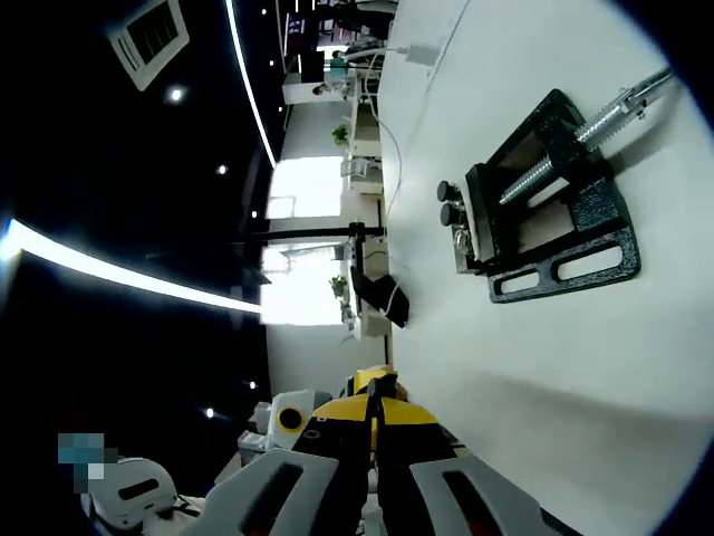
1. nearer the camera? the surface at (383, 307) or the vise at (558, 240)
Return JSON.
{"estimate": "vise at (558, 240)"}
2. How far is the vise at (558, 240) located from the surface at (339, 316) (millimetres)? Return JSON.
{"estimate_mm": 4332}
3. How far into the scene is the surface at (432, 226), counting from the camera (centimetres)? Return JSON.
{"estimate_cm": 37.9}
